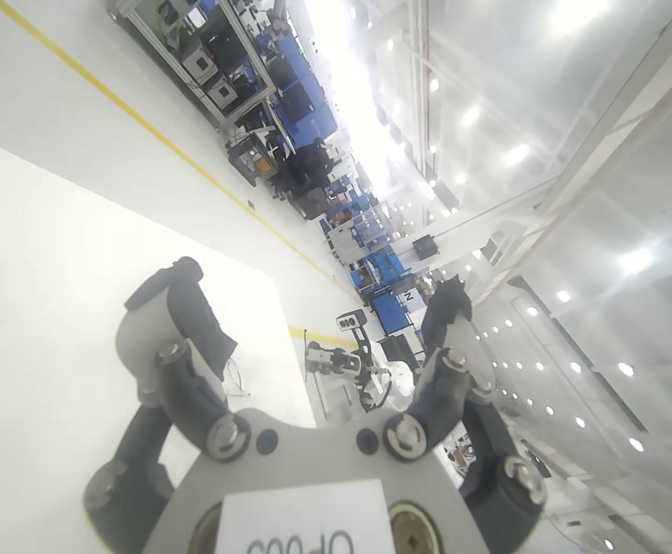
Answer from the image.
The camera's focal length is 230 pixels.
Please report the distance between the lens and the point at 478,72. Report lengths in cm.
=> 390.6 cm from the camera.
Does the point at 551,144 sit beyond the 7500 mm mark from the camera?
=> no
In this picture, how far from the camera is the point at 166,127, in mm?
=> I'd estimate 2018 mm.
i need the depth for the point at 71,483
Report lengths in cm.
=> It's about 26.2 cm away.
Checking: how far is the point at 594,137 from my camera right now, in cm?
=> The camera is 314.5 cm from the point at 594,137.
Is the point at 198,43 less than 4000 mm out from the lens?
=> yes
